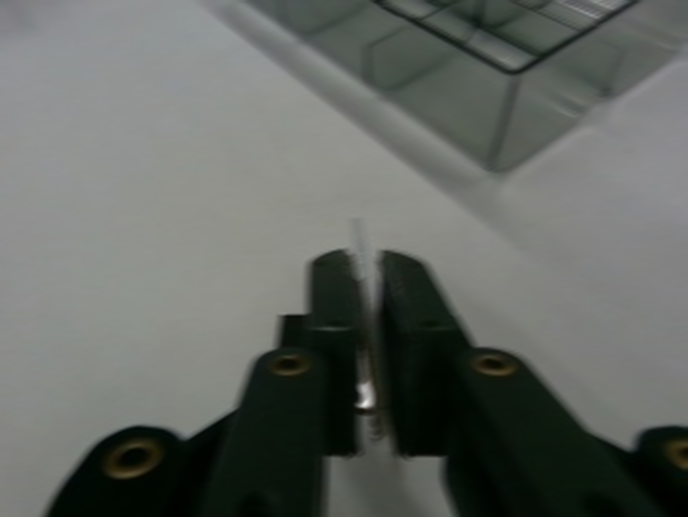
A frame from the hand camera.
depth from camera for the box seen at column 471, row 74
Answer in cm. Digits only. 13.5
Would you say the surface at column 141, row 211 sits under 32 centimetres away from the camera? yes
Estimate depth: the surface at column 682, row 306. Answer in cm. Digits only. 13.5
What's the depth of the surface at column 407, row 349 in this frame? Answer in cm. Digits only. 7.7
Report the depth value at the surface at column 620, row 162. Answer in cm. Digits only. 16.7
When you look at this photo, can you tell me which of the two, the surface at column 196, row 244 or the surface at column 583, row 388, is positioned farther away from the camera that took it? surface at column 196, row 244
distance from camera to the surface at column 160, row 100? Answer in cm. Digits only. 20.2
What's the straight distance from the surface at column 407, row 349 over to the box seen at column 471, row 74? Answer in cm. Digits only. 9.3
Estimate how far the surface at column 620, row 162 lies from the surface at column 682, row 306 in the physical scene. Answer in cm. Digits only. 5.7
